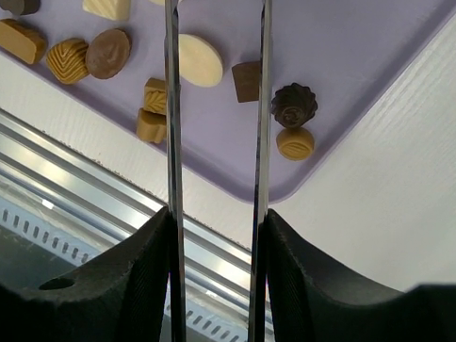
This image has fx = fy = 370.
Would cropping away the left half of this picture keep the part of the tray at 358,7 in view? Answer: yes
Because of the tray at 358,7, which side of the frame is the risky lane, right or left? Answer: right
